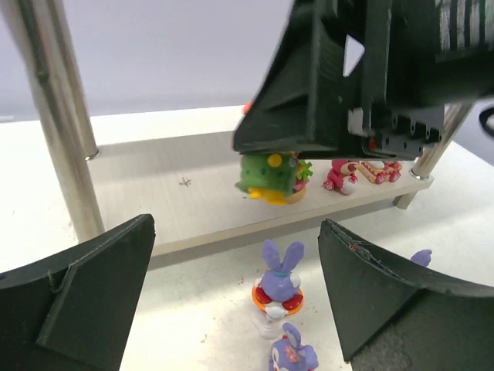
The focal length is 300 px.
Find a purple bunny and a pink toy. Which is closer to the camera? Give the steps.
Purple bunny: at (290, 355), depth ≈ 25.1 cm
Pink toy: at (342, 179), depth ≈ 39.5 cm
Depths: 25.1 < 39.5
Closer: purple bunny
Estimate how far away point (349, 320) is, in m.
0.105
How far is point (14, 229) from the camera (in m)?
0.375
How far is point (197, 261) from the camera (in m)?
0.376
